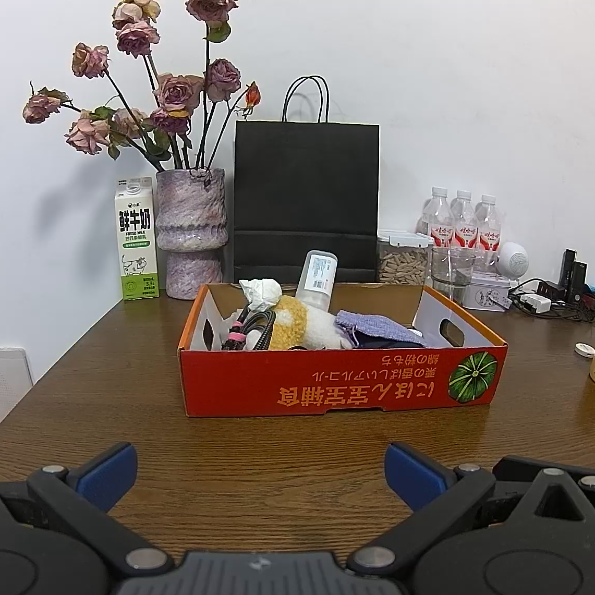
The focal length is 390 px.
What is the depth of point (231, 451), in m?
0.321
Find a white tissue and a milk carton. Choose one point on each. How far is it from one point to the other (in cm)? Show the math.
White tissue: pixel (263, 295), depth: about 41.6 cm
Milk carton: pixel (133, 198), depth: about 65.3 cm
Difference in the image plane: about 32.4 cm
Depth difference = 65.3 - 41.6 = 23.7 cm
Total distance = sqrt(difference in the image plane^2 + depth difference^2) = sqrt(32.4^2 + 23.7^2) = 40.1 cm
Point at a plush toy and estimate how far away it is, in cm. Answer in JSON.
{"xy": [304, 326], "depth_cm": 43.7}
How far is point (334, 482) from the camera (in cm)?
28.5
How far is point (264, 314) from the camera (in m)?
0.418
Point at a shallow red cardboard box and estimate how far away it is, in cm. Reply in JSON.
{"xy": [460, 373], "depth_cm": 35.1}
